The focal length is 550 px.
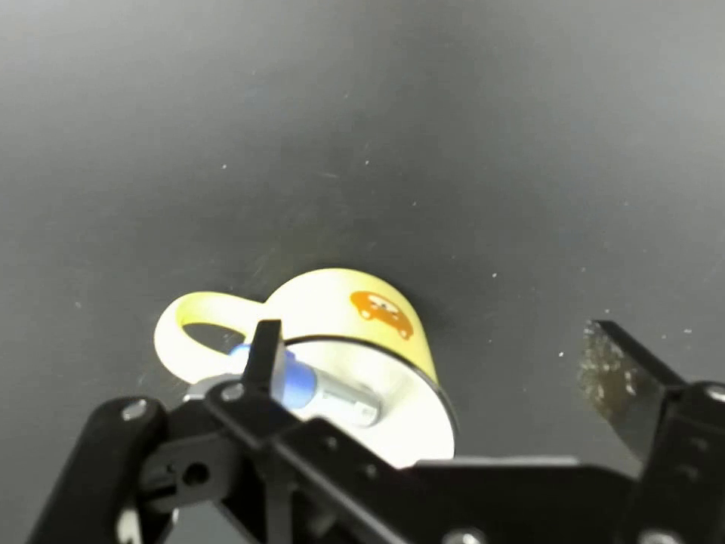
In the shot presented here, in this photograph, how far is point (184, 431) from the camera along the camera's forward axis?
110 millimetres

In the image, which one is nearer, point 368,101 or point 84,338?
point 368,101

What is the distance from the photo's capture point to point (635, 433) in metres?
0.14

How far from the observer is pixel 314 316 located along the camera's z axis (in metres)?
0.21

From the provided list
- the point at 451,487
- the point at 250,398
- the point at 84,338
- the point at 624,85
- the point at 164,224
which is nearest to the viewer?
the point at 451,487

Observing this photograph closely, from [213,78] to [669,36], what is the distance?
191mm

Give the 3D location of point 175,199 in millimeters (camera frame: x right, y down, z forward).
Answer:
(-89, -35, 260)

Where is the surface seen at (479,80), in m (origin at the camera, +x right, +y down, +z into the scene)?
(0.050, -0.082, 0.240)

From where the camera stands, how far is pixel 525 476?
9.5 centimetres

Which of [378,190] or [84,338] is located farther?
[84,338]

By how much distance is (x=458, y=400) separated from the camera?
299 mm

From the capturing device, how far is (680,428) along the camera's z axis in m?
0.10

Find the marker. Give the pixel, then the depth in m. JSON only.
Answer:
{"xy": [340, 401], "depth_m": 0.203}

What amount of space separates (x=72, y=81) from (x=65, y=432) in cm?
19.5

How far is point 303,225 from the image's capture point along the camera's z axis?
0.26 meters

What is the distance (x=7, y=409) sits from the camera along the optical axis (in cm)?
30.5

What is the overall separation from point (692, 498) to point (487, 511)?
28 millimetres

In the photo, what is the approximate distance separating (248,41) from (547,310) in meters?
0.19
